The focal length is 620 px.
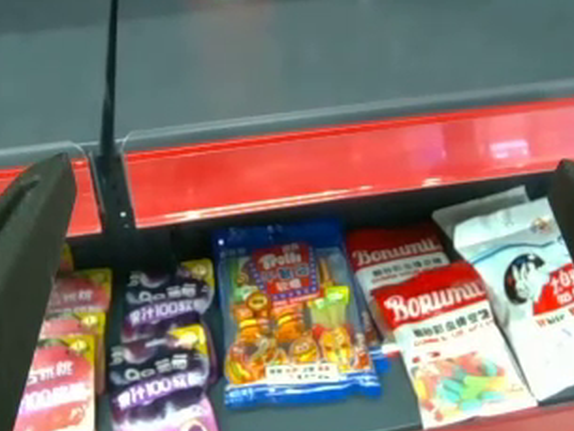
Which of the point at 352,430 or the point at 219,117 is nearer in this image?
the point at 219,117

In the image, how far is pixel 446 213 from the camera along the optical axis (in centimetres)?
79.5

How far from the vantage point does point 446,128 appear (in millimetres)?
330

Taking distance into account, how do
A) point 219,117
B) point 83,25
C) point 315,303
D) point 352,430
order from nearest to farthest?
point 219,117 → point 83,25 → point 352,430 → point 315,303

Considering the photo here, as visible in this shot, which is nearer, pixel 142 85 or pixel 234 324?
pixel 142 85

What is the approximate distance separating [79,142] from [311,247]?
46.0cm

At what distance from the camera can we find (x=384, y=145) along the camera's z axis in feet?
1.075

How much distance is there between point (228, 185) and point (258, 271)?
1.336ft

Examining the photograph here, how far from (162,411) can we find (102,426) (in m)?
0.064

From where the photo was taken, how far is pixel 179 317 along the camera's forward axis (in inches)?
27.71

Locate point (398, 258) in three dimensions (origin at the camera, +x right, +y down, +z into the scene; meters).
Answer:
(0.135, 0.054, 0.756)

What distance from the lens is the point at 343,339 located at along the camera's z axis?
66.8 centimetres

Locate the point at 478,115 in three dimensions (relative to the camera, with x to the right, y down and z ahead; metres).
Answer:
(0.102, -0.053, 0.331)

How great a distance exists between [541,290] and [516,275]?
3.0 centimetres

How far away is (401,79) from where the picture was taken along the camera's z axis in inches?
13.76

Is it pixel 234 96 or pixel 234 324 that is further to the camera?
pixel 234 324

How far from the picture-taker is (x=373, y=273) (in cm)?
73.9

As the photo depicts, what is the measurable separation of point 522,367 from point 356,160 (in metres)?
0.453

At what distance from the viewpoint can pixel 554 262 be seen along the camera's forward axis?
0.726 meters

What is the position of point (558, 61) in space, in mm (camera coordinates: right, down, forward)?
(158, -90, 361)

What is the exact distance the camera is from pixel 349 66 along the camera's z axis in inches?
14.26

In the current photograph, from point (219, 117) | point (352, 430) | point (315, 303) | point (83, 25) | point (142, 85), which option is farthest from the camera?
point (315, 303)

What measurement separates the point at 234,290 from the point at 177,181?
0.402m
